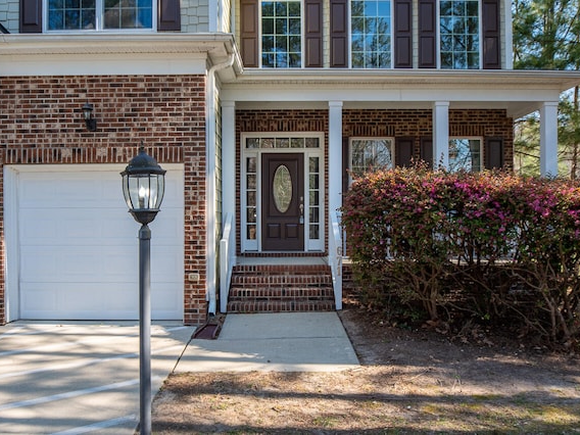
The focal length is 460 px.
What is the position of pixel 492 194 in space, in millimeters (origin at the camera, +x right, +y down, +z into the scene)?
(2186, -249, 5025)

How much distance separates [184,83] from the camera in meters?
6.22

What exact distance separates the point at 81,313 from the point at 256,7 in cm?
653

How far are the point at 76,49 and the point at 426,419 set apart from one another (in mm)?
5964

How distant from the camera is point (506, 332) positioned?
18.5ft

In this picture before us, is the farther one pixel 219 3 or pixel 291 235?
pixel 291 235

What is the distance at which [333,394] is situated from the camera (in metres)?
3.97

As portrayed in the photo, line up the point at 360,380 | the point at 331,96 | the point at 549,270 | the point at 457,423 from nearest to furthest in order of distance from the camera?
the point at 457,423
the point at 360,380
the point at 549,270
the point at 331,96

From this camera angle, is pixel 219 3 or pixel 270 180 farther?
pixel 270 180

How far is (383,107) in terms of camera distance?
29.1ft

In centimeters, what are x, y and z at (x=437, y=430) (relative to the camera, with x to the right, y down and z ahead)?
(106, 153, 334)

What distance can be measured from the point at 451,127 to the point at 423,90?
5.17ft

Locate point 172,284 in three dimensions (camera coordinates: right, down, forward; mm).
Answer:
(-1653, 936, 6433)

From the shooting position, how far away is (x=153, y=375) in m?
4.35

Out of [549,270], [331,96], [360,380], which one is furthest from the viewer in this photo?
[331,96]

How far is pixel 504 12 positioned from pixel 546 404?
815 centimetres

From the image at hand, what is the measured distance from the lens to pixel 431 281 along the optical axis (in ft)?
18.0

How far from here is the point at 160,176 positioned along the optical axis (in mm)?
3091

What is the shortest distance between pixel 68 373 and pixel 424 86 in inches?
273

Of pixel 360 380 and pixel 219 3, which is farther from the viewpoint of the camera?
pixel 219 3

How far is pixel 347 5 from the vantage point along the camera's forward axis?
914cm

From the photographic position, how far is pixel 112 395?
3.91 m

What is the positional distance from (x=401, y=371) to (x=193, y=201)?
339 cm
